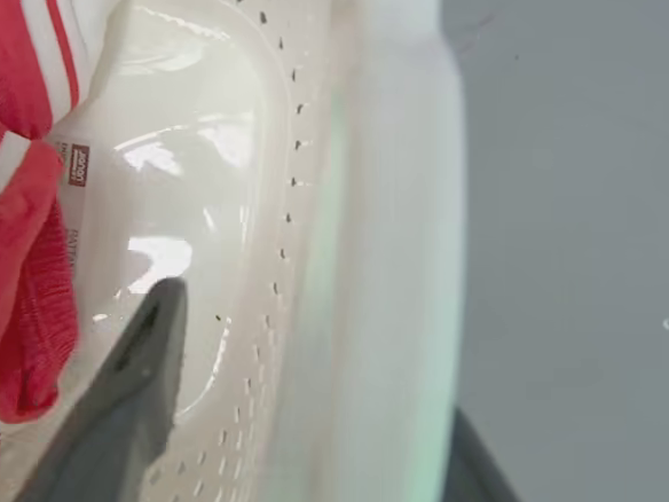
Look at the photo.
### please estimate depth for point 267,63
9.0 inches.

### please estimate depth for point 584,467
10.5 inches.

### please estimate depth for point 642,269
10.2 inches.

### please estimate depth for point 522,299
10.2 inches.

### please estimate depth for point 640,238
10.1 inches.

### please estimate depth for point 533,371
10.3 inches.

